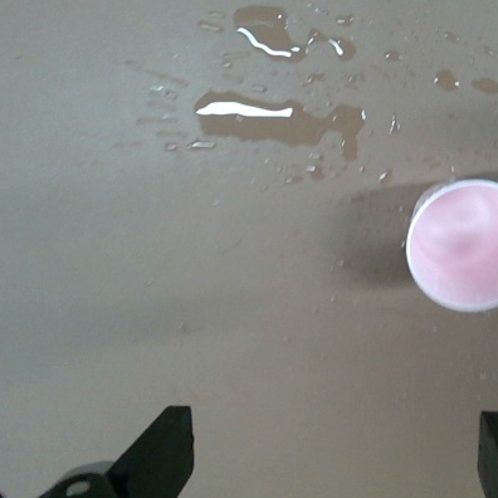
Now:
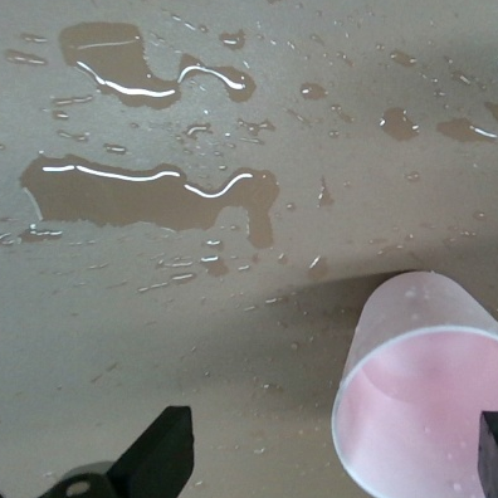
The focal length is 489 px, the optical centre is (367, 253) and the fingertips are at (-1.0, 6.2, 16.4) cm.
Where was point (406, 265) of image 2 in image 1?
[446, 177]
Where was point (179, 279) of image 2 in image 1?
[290, 181]
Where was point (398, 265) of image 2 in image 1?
[440, 177]
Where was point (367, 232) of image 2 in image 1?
[421, 152]
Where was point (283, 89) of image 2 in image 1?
[373, 54]
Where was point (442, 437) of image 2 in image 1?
[468, 279]
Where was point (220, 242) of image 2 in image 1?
[321, 156]
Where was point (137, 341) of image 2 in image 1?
[256, 225]
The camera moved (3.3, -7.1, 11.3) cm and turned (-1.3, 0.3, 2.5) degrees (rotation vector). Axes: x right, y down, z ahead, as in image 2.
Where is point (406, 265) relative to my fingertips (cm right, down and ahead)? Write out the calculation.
Match in image 1: (446, 177)
Lens distortion: small
Without the rotation = (446, 177) rotated by (1.3, -0.3, -2.5) degrees = (440, 162)
Shift in y = 162 - 265 = -103 px
Pixels from centre = 162 - 253 = -91 px
Depth = (focal length * move down - pixels from centre * move ahead) / shift = (489 * (-7.1) - (-91) * 11.3) / (-103) = (-3471.9 - (-1028.3)) / (-103) = -2443.6 / (-103) = 23.7 cm
Right of the camera = (x - centre x) * depth / focal length = (406 - 367) * 23.7 / 489 = 1.9 cm
Down from the camera = (y - centre y) * depth / focal length = (265 - 253) * 23.7 / 489 = 0.6 cm
From the fingertips = (right, down, depth) - fingertips = (1.9, 0.6, 23.7) - (-1.0, 6.2, 16.4) = (2.9, -5.6, 7.3) cm
Would the fingertips close on that exact spot? no
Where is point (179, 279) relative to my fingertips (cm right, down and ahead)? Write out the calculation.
Match in image 1: (290, 181)
Lens distortion: small
Without the rotation = (290, 181) rotated by (1.3, -0.3, -2.5) degrees = (284, 173)
Shift in y = 173 - 279 = -106 px
Pixels from centre = 173 - 253 = -80 px
Depth = (focal length * move down - pixels from centre * move ahead) / shift = (489 * (-7.1) - (-80) * 11.3) / (-106) = (-3471.9 - (-904)) / (-106) = -2567.9 / (-106) = 24.2 cm
Right of the camera = (x - centre x) * depth / focal length = (179 - 367) * 24.2 / 489 = -9.3 cm
Down from the camera = (y - centre y) * depth / focal length = (279 - 253) * 24.2 / 489 = 1.3 cm
From the fingertips = (right, down, depth) - fingertips = (-9.3, 1.3, 24.2) - (-1.0, 6.2, 16.4) = (-8.3, -4.9, 7.8) cm
Would the fingertips close on that exact spot? no
